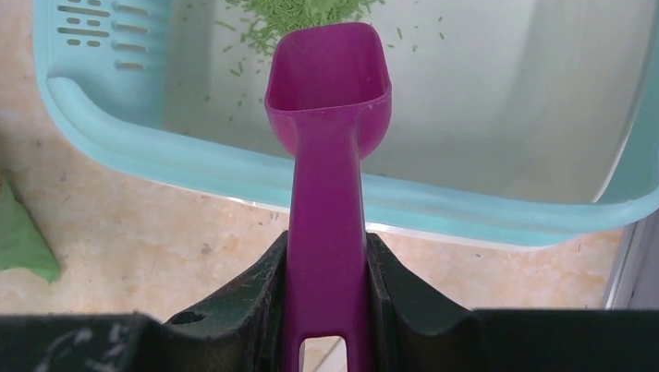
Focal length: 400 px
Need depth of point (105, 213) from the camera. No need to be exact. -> The camera is 0.41 metres from point (105, 213).
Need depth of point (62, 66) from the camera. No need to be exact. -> The camera is 0.27 metres from point (62, 66).
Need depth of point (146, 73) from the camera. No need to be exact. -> The camera is 0.29 metres from point (146, 73).
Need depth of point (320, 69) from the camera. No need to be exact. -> The camera is 0.21 metres from point (320, 69).
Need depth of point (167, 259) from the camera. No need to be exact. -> The camera is 0.42 metres from point (167, 259).
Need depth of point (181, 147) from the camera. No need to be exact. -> The camera is 0.27 metres from point (181, 147).
